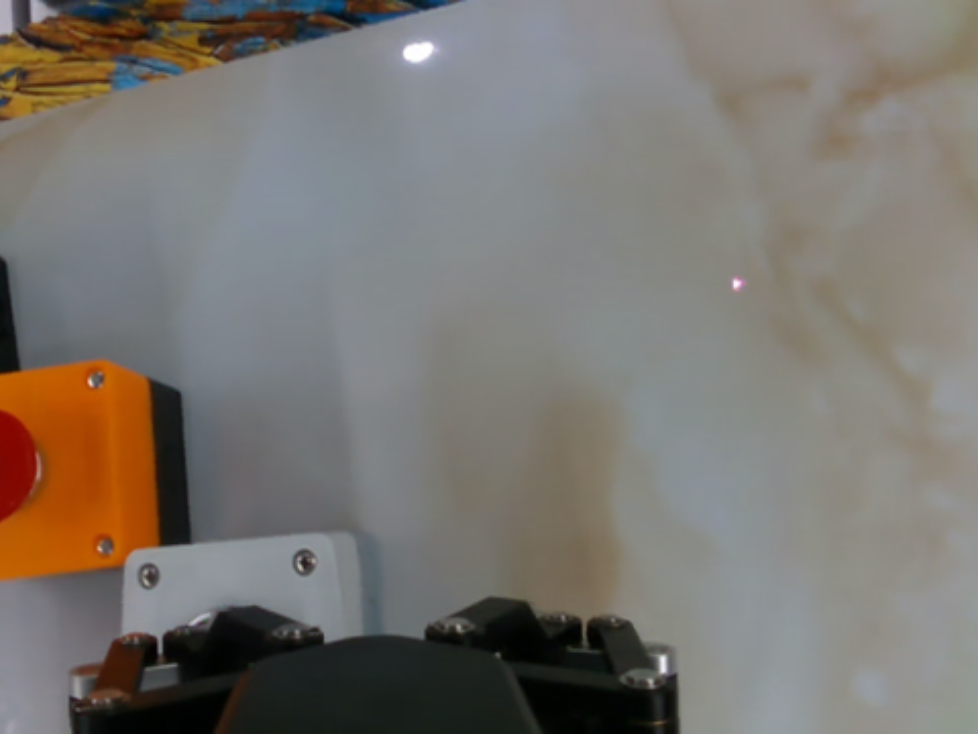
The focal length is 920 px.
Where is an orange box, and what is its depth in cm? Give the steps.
Pixel: (49, 465)
Opposite edges: (36, 369), (57, 572)
Apparent size = √((57 − 36)² + (572 − 369)²) = 204 px
Actual size ≈ 7.2 cm
Distance from the camera = focal length × actual size / apparent size = 920 × 7.2 / 204 = 32.5 cm
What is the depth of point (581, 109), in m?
0.378
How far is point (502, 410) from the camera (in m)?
0.364
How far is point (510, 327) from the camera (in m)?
0.368
